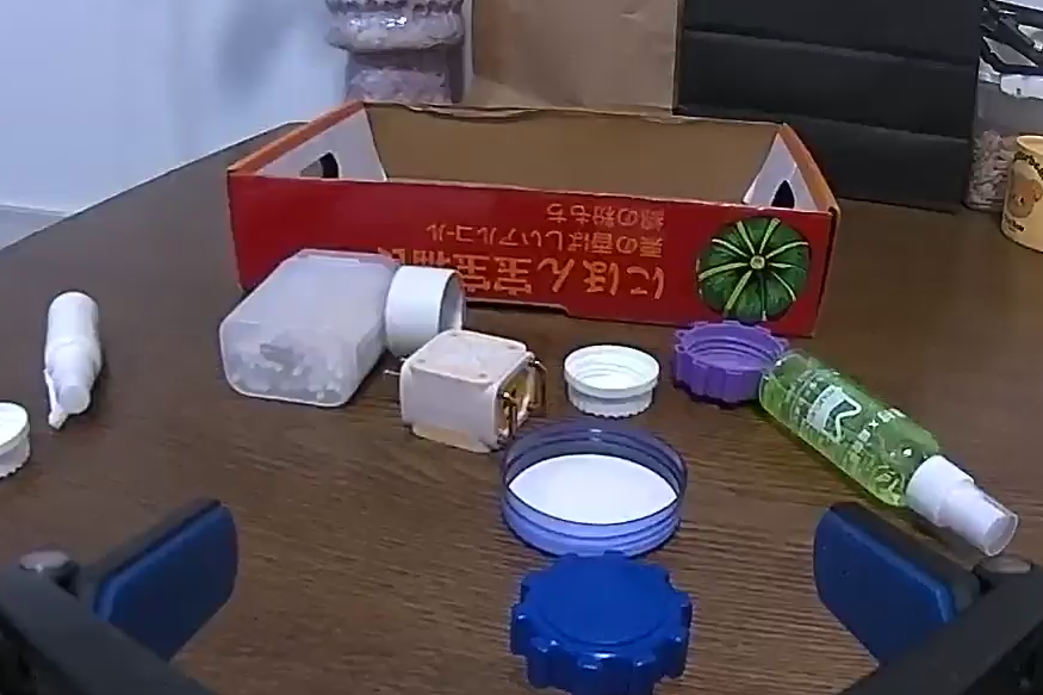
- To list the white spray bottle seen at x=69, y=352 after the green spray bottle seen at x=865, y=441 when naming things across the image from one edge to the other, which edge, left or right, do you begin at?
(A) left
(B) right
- (B) right
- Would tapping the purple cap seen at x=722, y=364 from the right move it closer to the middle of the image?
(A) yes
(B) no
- (A) yes
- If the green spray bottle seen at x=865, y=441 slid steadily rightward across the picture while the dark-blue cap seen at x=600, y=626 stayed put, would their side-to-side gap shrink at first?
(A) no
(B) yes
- (A) no
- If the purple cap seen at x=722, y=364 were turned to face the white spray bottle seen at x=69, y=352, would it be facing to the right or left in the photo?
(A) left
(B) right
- (A) left
